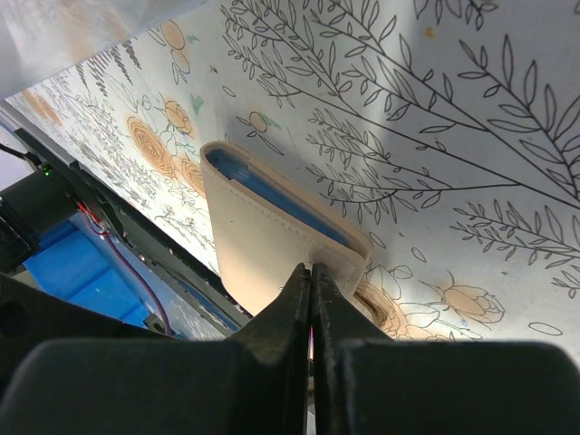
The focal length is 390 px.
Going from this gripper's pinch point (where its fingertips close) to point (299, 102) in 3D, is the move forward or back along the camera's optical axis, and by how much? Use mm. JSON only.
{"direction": "back", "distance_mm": 34}

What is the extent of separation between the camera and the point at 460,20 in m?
0.070

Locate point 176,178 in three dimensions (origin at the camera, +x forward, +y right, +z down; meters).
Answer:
(0.230, -0.065, -0.023)

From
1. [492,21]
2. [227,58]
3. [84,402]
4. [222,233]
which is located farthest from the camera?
[222,233]

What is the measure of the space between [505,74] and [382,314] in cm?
11.3

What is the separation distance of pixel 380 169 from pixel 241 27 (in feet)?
0.184

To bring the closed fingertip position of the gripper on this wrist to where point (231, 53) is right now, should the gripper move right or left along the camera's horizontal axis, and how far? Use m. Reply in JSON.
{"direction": "left", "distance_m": 0.027}

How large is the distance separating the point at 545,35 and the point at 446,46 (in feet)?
0.058

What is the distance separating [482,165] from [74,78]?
0.244 m

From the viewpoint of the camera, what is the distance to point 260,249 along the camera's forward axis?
172 millimetres

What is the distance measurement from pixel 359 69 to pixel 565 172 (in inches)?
1.96

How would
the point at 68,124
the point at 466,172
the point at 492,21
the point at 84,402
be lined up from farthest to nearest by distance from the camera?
the point at 68,124 → the point at 466,172 → the point at 492,21 → the point at 84,402

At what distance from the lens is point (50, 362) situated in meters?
0.034

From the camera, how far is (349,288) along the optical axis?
0.467ft

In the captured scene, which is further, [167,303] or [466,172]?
[167,303]

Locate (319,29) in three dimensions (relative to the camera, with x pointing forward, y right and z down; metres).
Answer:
(0.094, 0.007, -0.045)

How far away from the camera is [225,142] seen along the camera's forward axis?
0.514ft

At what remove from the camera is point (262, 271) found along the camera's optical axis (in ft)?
0.611

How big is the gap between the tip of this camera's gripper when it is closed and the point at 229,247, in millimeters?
58

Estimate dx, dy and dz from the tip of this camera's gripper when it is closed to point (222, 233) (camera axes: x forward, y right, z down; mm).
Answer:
(39, -40, -12)

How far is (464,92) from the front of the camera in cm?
7.8

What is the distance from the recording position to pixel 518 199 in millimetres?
84

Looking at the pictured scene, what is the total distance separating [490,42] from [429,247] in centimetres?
6.2

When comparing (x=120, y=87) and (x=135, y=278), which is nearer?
(x=120, y=87)

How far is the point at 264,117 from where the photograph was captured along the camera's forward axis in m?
0.133

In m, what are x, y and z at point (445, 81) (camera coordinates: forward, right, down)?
(0.079, 0.032, -0.028)

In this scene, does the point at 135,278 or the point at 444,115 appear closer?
the point at 444,115
